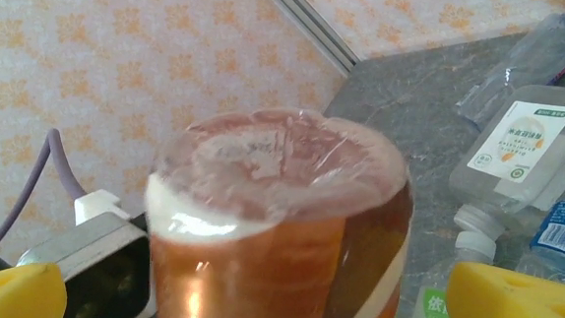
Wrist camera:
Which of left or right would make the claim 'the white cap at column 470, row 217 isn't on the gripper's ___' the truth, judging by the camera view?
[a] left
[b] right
[a]
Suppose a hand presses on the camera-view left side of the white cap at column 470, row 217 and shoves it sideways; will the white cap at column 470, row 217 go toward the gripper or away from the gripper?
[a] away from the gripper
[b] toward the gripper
[a]
